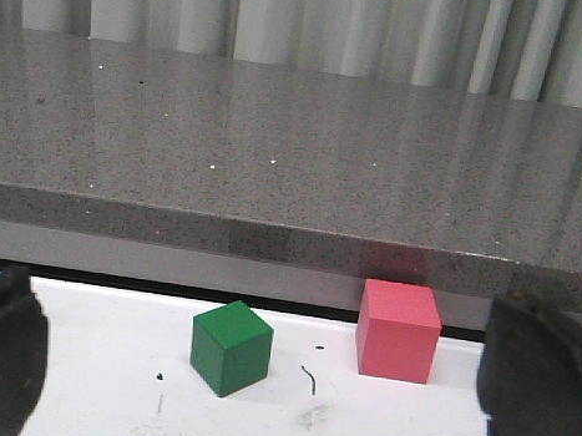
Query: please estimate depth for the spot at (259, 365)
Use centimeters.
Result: 51.0
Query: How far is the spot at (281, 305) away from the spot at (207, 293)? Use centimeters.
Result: 7.5
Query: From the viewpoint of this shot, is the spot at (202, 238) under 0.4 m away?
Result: No.
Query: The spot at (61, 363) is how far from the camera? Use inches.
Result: 20.1
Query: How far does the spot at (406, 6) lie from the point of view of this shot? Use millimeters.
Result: 1095
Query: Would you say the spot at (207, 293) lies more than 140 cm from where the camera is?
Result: No.
